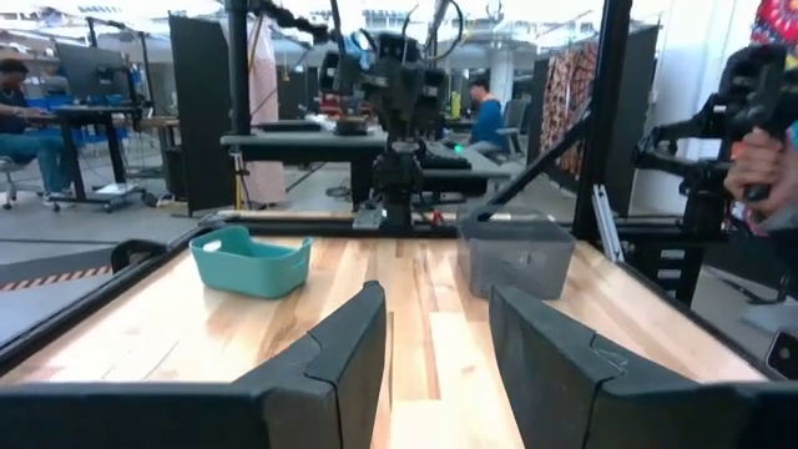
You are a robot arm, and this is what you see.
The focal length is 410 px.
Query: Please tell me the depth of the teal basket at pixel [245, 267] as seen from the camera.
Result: The camera is 19.9 inches from the teal basket at pixel [245, 267].
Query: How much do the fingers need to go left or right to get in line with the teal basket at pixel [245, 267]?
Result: It's 8.2 inches to the left.
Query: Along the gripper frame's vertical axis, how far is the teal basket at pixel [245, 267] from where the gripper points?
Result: In gripper coordinates, the vertical correction needed to align with the teal basket at pixel [245, 267] is 6.4 inches down.
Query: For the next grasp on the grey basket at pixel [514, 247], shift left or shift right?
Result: The answer is right.
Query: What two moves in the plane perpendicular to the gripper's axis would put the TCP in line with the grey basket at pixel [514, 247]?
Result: The sideways and vertical offset from the gripper's axis to the grey basket at pixel [514, 247] is 5.1 inches to the right and 5.5 inches down.
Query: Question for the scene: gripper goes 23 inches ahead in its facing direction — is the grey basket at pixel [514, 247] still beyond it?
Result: no
